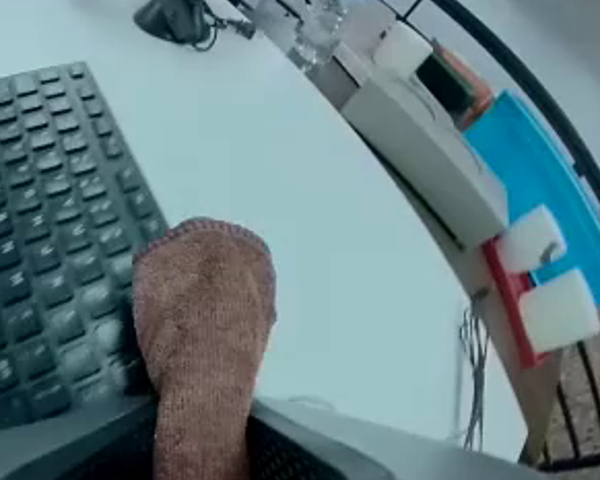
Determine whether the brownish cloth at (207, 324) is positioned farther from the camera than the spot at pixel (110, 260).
no
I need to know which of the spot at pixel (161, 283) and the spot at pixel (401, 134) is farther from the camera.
the spot at pixel (401, 134)
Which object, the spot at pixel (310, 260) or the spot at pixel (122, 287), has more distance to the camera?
the spot at pixel (310, 260)
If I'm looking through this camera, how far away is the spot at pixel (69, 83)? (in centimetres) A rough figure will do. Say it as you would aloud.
eighteen centimetres
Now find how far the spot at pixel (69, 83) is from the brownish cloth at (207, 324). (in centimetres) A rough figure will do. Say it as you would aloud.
twenty-two centimetres
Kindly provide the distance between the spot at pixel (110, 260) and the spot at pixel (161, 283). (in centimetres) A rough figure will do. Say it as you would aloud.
six centimetres
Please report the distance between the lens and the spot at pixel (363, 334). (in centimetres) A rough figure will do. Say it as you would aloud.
twenty-four centimetres
